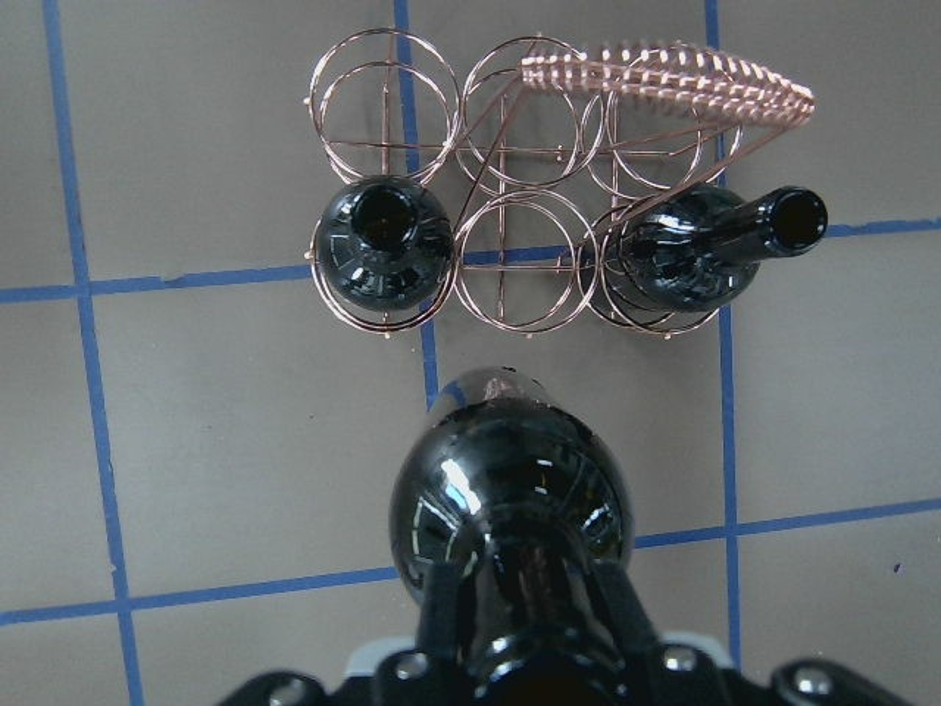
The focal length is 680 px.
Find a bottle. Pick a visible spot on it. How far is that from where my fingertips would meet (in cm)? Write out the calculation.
Where the fingertips would meet: pixel (525, 604), depth ≈ 16.0 cm
Bottle: pixel (384, 239), depth ≈ 25.9 cm
Forward = object depth − fingertip depth = 25.9 − 16.0 = 9.9 cm
Right of the fingertips ≈ -4.7 cm
Down from the fingertips ≈ -10.2 cm
Total distance = √(forward² + right² + down²) = √(9.9² + (-4.7)² + (-10.2)²) = 15.0 cm
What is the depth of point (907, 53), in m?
0.545
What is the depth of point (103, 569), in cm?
51.1
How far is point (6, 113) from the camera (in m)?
0.472
